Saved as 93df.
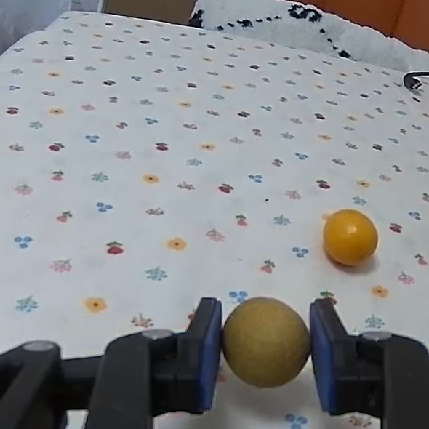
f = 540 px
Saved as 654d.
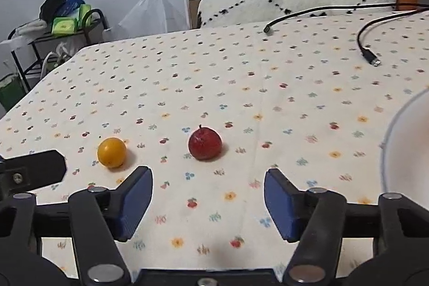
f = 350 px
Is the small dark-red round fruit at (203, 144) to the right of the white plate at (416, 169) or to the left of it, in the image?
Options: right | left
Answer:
left
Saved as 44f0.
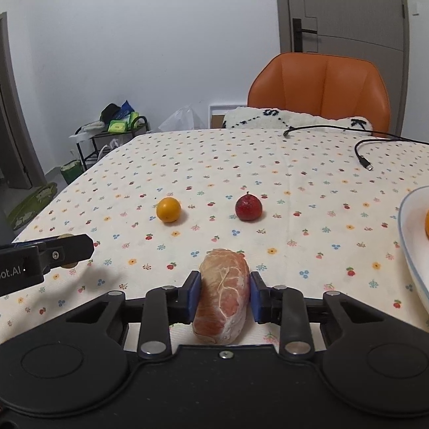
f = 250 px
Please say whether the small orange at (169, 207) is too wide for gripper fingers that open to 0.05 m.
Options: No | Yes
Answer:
No
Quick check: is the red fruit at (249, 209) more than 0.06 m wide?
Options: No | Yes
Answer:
No
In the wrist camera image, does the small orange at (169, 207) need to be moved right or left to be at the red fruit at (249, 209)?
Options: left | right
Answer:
right
